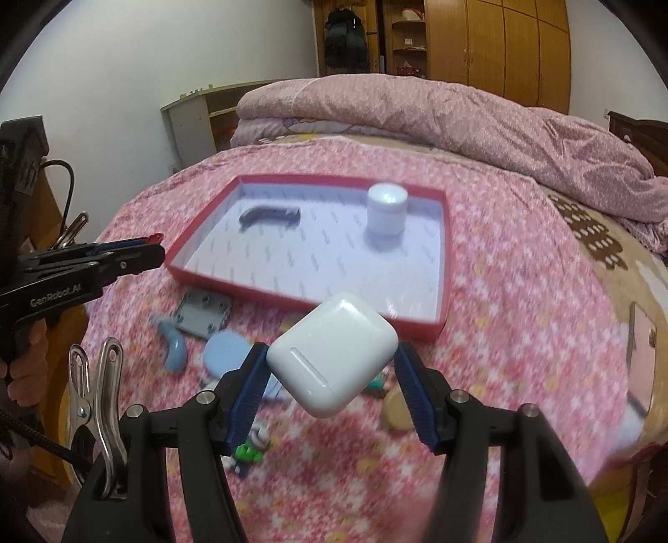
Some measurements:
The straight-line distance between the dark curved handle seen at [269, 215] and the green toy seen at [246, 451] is 25.3 centimetres.
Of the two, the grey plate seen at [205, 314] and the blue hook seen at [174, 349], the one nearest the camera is the blue hook.
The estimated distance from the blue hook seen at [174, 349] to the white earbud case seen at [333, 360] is 16.4 centimetres.
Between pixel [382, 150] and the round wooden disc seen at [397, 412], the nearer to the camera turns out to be the round wooden disc seen at [397, 412].
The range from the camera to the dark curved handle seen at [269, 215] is 29.9 centimetres.
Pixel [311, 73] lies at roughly 251.1 centimetres from the camera.
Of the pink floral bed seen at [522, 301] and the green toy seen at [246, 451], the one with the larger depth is the pink floral bed.
